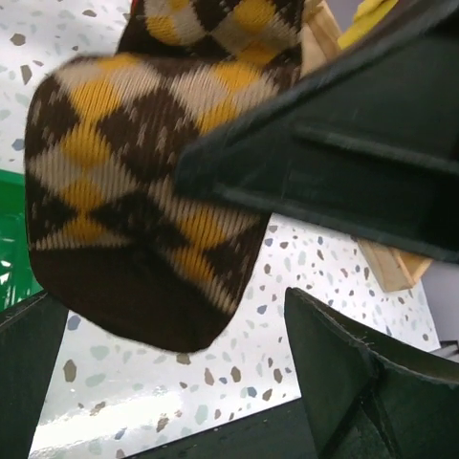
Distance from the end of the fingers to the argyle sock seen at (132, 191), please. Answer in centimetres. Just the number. 5.4
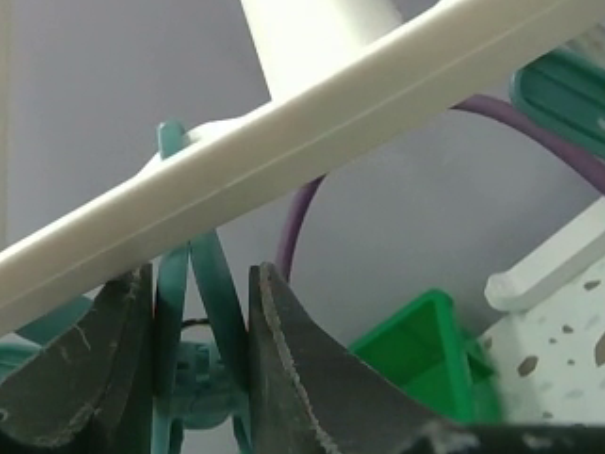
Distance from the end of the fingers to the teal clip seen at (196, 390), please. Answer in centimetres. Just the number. 2.5
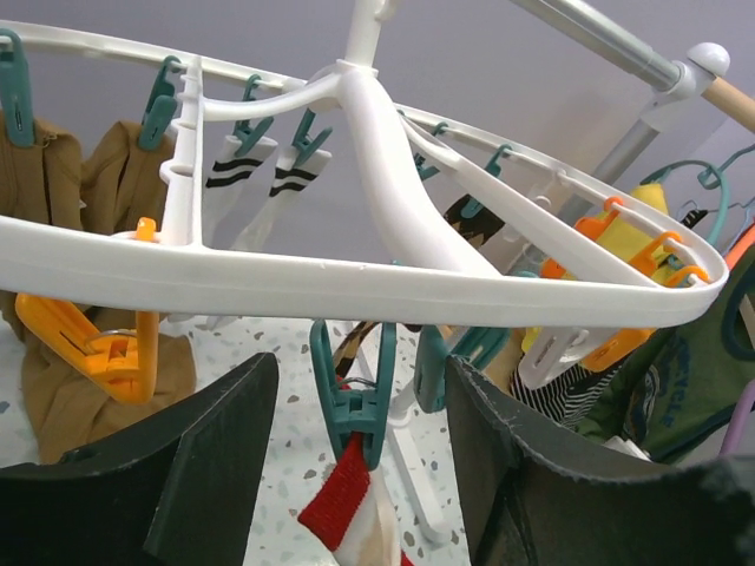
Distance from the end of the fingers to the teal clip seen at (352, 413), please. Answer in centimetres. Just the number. 2.0
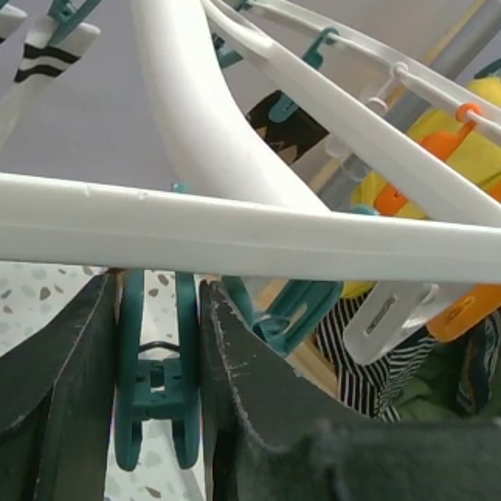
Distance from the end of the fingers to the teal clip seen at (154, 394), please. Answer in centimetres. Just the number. 2.6
